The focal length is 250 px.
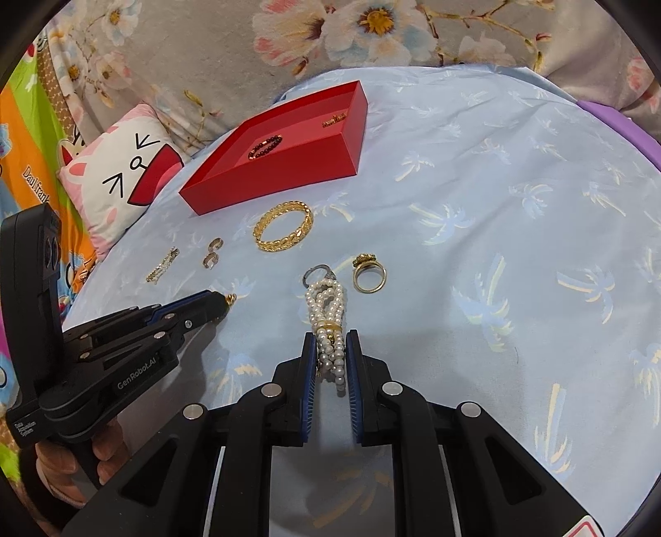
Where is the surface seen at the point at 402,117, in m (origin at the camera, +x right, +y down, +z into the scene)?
(0.100, -0.230, 0.306)

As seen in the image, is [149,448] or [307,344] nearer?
[149,448]

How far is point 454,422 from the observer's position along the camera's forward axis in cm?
6.2

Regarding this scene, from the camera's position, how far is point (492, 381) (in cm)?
9.5

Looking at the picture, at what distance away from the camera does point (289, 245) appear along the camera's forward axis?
8.09 inches

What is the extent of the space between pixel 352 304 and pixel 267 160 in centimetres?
18.3

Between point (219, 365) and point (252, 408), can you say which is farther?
point (219, 365)

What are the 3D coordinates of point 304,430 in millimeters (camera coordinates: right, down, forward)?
(-8, 44, 64)

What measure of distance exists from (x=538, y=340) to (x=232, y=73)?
27.20 inches

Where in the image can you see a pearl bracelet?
(327,322)

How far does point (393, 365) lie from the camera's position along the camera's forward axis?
11.8 centimetres

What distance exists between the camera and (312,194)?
0.813ft

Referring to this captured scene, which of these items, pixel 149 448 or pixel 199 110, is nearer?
pixel 149 448

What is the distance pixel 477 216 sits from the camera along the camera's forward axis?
0.157m

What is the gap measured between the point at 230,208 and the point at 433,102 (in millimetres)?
339

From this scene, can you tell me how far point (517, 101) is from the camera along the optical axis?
0.807ft

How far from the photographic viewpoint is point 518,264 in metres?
0.124

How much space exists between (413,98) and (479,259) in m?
0.334
